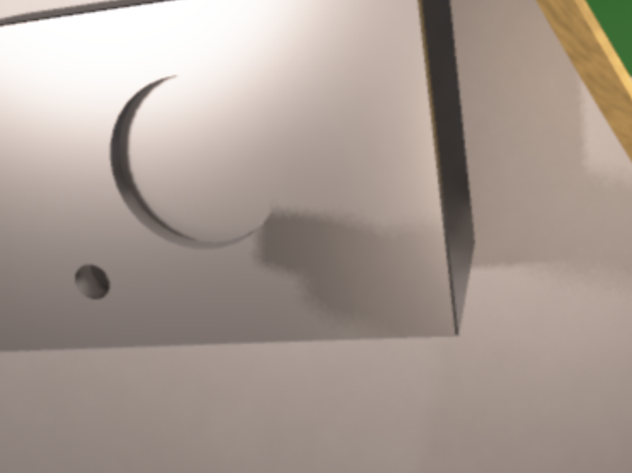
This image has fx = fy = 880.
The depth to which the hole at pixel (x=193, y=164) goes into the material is 4 millimetres.
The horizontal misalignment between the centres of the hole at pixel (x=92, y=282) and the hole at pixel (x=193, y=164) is 31 millimetres.
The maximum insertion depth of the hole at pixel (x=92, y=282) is 6 millimetres.
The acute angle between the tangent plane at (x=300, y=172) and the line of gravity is 90°.
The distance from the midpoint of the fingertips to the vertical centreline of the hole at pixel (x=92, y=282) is 62 millimetres.
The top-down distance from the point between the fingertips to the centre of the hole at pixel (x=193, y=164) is 41 millimetres.
